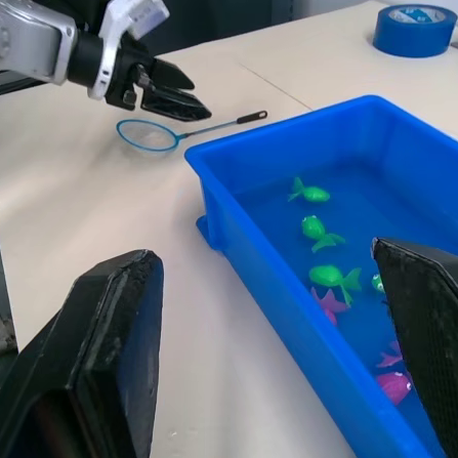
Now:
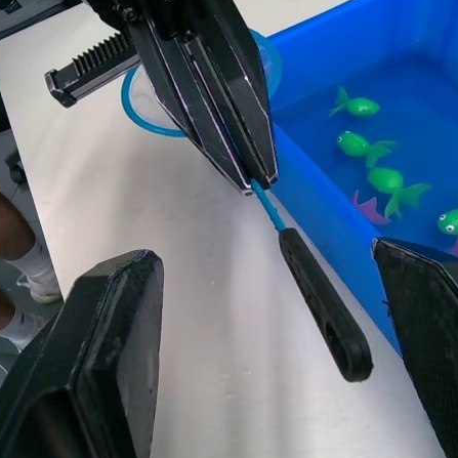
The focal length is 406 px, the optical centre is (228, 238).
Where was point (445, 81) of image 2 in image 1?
[384, 183]
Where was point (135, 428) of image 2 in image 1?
on the gripper
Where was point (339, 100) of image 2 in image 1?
[295, 188]
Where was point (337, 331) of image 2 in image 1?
moved
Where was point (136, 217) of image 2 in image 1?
hidden
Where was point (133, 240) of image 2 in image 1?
hidden
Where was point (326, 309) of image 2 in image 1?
moved
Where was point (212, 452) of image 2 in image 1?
out of view
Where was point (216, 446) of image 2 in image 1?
out of view
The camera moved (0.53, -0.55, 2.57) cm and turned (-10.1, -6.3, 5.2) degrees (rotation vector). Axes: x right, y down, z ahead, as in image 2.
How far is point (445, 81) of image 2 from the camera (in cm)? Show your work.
Match in image 1: (384, 183)
Lens distortion: small
Without the rotation = (384, 183) rotated by (10.1, 6.3, -5.2) degrees = (437, 85)
Shift in x = 437 − 445 = -8 px, too small to triangulate
Depth by eye ≈ 32.1 cm
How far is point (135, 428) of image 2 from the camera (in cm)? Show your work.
Match in image 1: it moves with the camera, so can't triangulate
Depth by eye ≈ 6.5 cm
